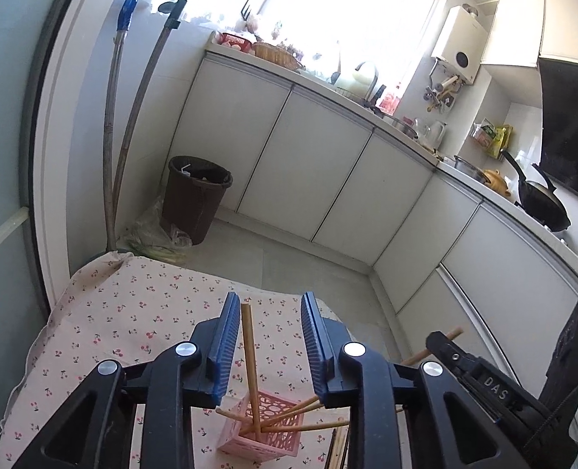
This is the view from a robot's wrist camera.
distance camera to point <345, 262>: 1422 mm
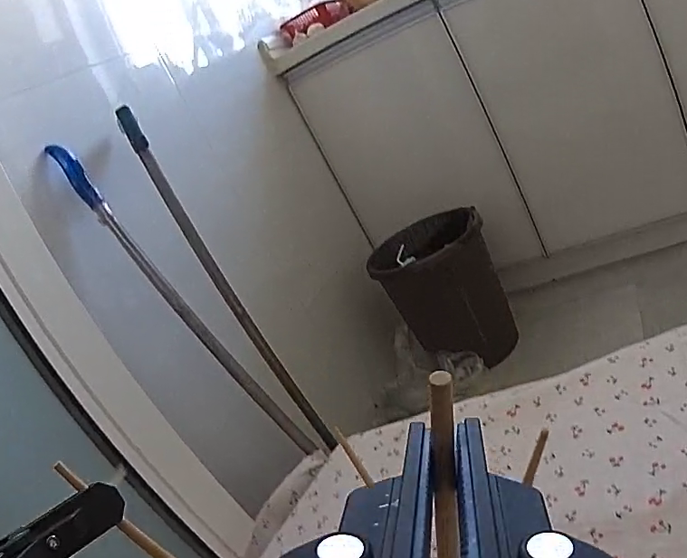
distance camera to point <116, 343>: 714 mm
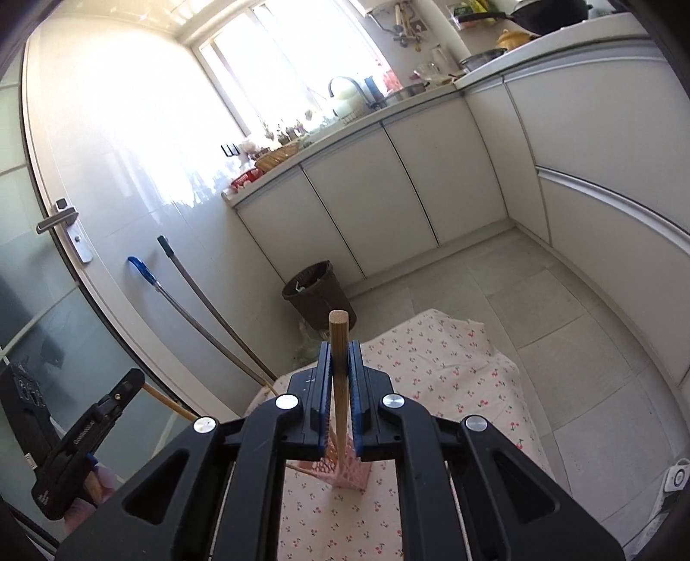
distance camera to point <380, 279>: 1359 mm
